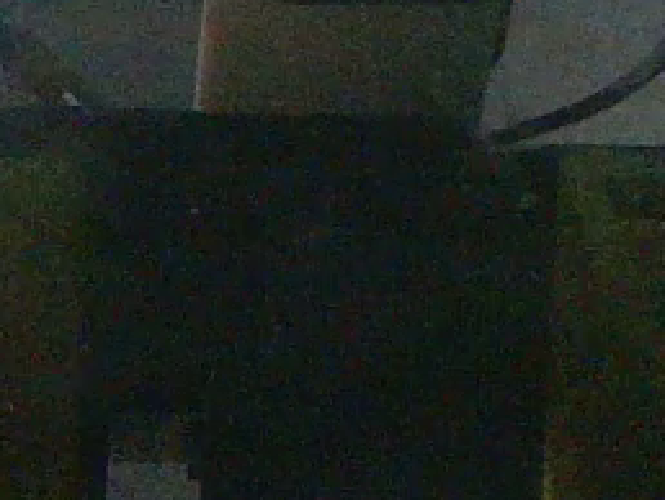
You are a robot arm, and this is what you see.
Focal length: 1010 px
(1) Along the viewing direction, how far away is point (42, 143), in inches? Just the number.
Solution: 3.0
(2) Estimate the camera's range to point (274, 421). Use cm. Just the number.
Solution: 8.3
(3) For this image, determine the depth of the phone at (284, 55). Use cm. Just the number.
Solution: 7.3
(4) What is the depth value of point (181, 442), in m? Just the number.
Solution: 0.083
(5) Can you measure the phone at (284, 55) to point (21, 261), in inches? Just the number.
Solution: 1.0
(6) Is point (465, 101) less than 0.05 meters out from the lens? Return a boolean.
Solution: false
